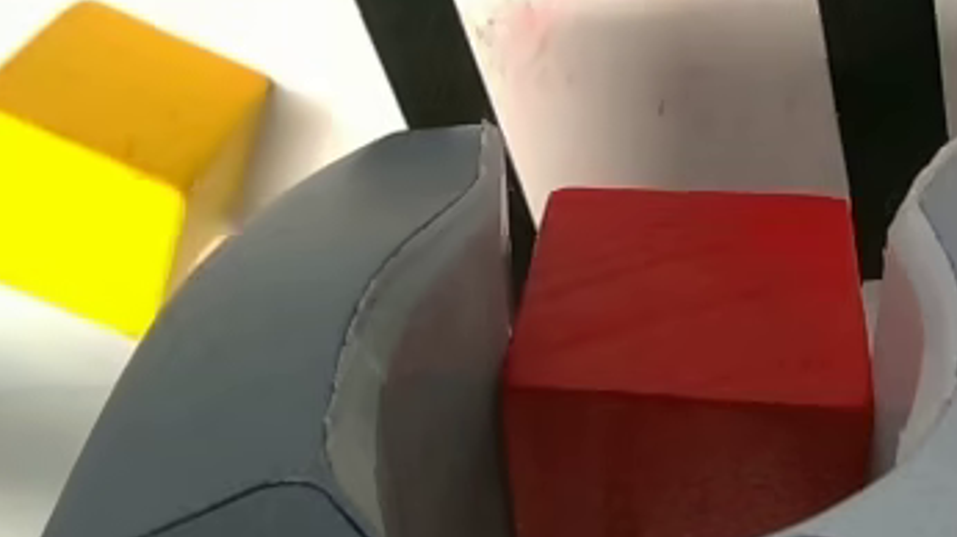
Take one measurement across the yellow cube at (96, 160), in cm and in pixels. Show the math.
Physical size ~ 5.4 cm
Edge pixels: (38, 294), (155, 28)
Apparent size = sqrt((155 - 38)**2 + (294 - 28)**2) = 291 px
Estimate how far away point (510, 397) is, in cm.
11.6
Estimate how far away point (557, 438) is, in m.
0.116
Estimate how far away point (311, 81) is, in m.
0.209
